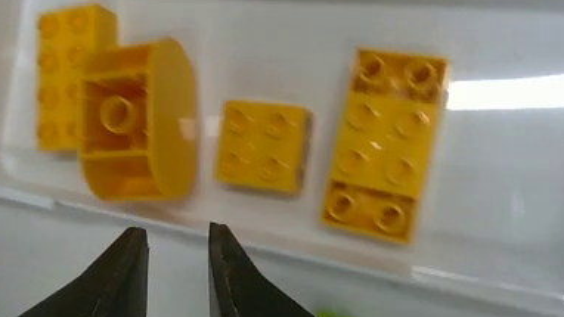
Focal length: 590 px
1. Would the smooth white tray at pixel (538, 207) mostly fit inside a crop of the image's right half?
yes
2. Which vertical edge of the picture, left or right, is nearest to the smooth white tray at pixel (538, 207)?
right
